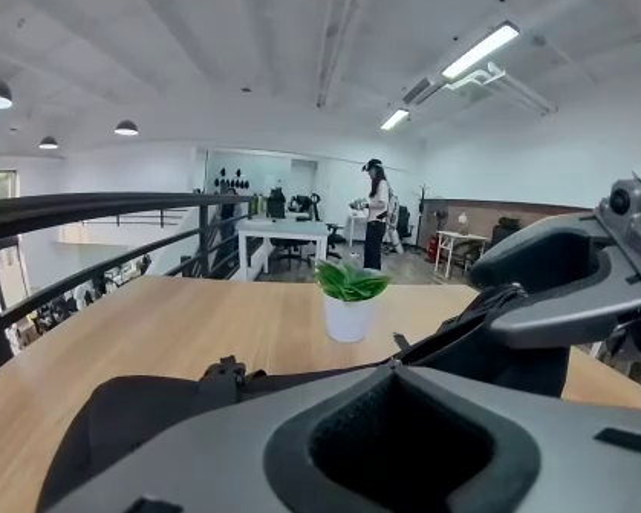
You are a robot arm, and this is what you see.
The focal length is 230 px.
Depth of the spot at (504, 307) from the viewer? No need to be exact. Use a full sentence.

The distance from the camera to the spot at (504, 307) is 0.1 m.

what depth is the spot at (482, 169) at
No need to be exact. Use a full sentence.

From the viewpoint of this photo, the spot at (482, 169) is 3.2 m away.

Give the 3D distance separating the spot at (291, 305) and the spot at (504, 307). No need to be exact. Use a full sentence.

In the real scene, the spot at (291, 305) and the spot at (504, 307) are separated by 0.5 m, point to point.

closest to cam between the spot at (465, 202) and the spot at (291, 305)? Use a full sentence.

Measured from the camera, the closer of the spot at (465, 202) and the spot at (291, 305) is the spot at (291, 305).

What's the depth to the spot at (539, 207)? No need to be exact. Use a full sentence.

In camera coordinates, the spot at (539, 207) has a depth of 2.2 m.

